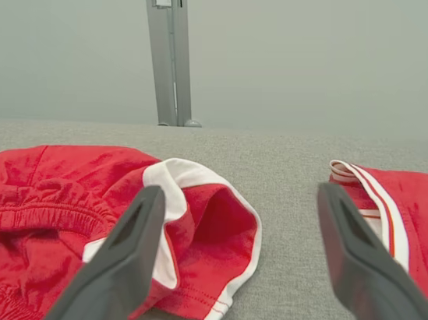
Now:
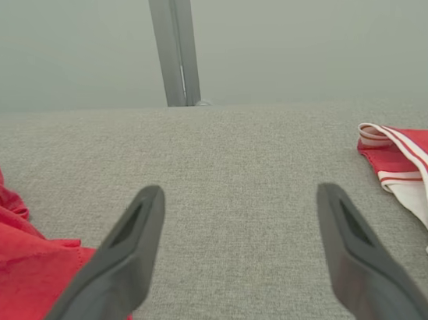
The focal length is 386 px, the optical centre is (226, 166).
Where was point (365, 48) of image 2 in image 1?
[351, 83]
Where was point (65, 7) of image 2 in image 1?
[66, 19]
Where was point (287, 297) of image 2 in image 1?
out of view
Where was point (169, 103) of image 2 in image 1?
[160, 120]
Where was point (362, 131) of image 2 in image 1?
[333, 167]
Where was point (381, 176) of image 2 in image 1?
hidden
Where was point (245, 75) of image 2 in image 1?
[235, 98]
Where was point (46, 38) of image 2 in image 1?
[44, 47]
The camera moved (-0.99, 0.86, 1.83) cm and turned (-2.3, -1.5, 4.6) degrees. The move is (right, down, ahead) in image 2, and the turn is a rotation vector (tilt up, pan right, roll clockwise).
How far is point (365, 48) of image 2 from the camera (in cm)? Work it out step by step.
Match in image 1: (351, 83)
Lens distortion: small
Without the rotation = (351, 83) rotated by (2.3, 1.5, -4.6) degrees = (356, 55)
Shift in x = 356 - 365 = -9 px, too small to triangulate
Depth: about 71.2 cm
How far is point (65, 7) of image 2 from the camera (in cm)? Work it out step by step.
Match in image 1: (66, 19)
Lens distortion: small
Without the rotation = (66, 19) rotated by (2.3, 1.5, -4.6) degrees = (63, 16)
Shift in y = 16 - 7 = 9 px, too small to triangulate
Depth: about 70.8 cm
